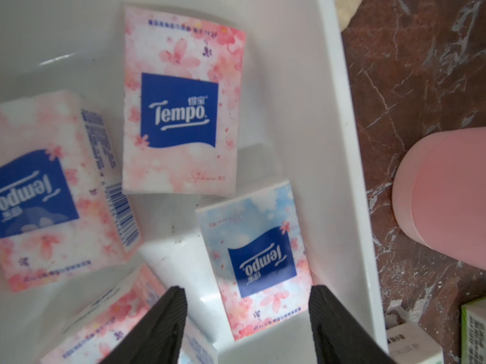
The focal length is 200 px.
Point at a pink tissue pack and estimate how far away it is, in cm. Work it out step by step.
Location: (182, 52)
Edge pixels: (124, 99), (238, 102)
Apparent span = sqrt((238 - 124)^2 + (102 - 99)^2) = 114 px
Physical span ≈ 4.9 cm
Distance from the camera = focal length * physical span / apparent span = 200 * 4.9 / 114 = 8.6 cm
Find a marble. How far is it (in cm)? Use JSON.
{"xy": [443, 59], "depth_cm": 15.1}
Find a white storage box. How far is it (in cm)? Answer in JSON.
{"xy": [34, 47], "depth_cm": 9.6}
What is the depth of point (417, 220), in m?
0.14
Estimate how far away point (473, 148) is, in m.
0.12
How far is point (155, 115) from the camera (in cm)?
8.9
